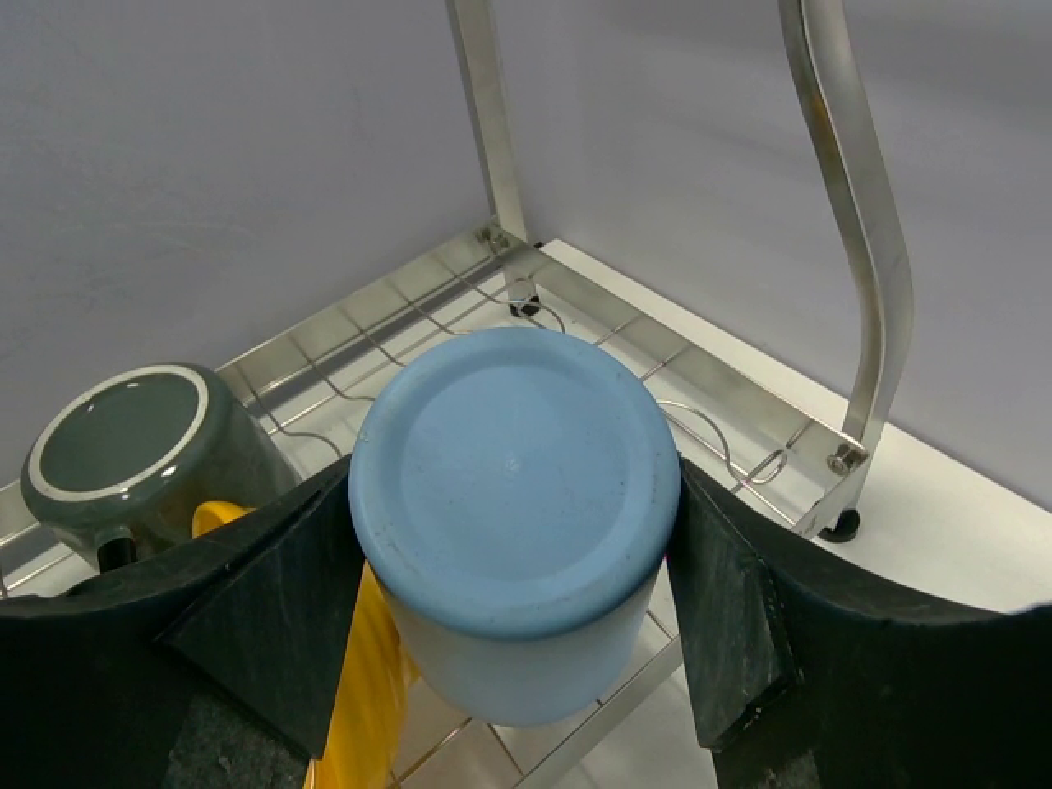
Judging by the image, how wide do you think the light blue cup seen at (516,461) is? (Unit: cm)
5.6cm.
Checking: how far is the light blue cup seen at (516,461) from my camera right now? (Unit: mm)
117mm.
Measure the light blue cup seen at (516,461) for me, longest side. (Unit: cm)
8.0cm.
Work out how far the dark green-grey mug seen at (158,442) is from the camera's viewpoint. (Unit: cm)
25.1cm.
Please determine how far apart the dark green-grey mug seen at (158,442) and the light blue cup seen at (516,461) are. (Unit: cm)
19.8cm.
